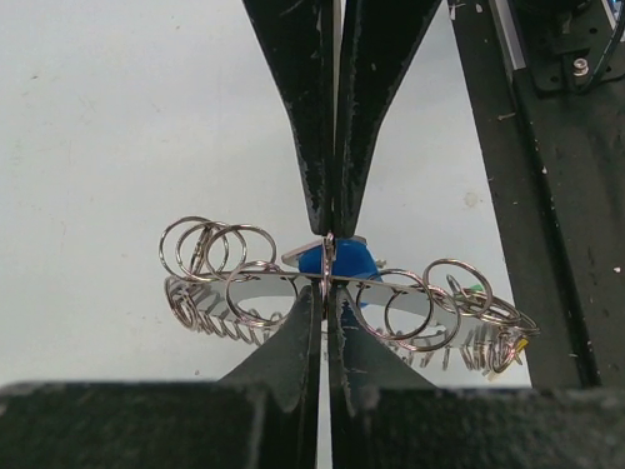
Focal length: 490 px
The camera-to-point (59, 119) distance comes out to 21.3 in.
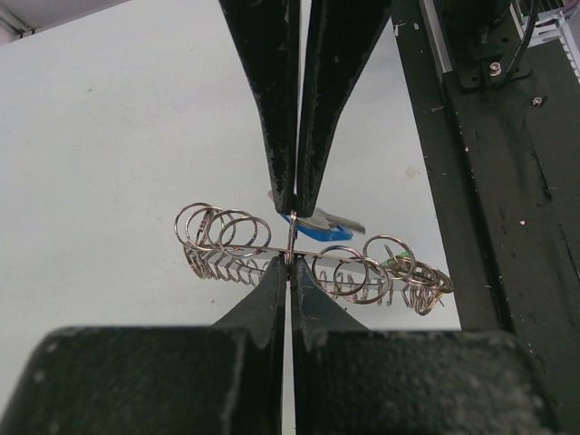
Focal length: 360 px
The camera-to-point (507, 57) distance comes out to 14.7 in.
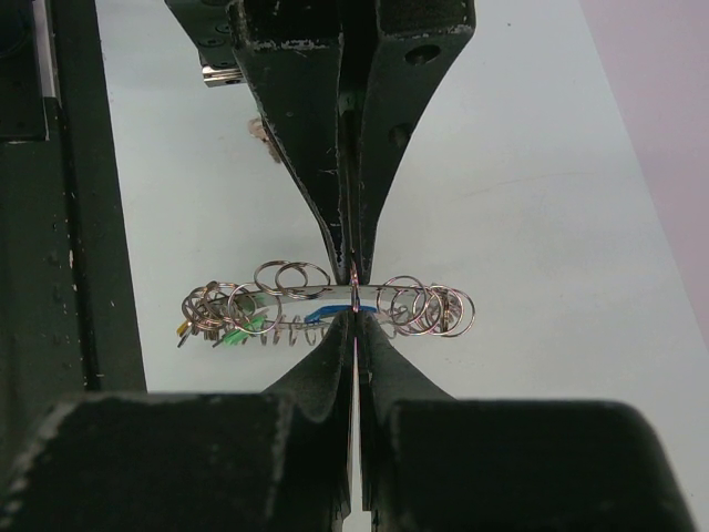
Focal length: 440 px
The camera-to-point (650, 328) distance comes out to 22.3 in.
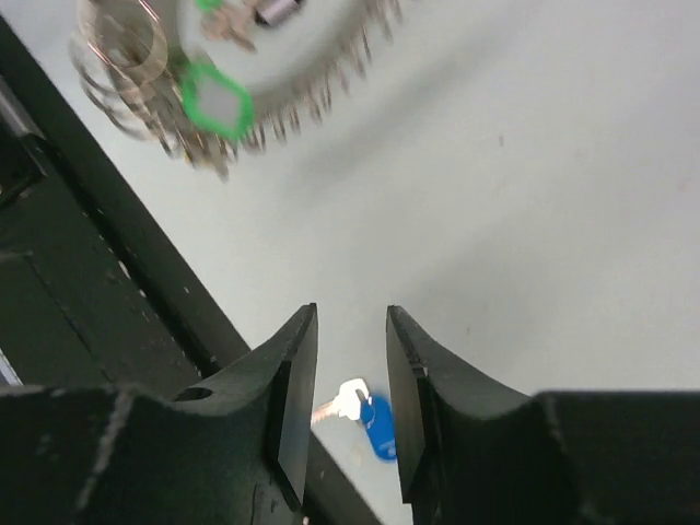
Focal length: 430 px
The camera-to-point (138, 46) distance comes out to 5.6 in.
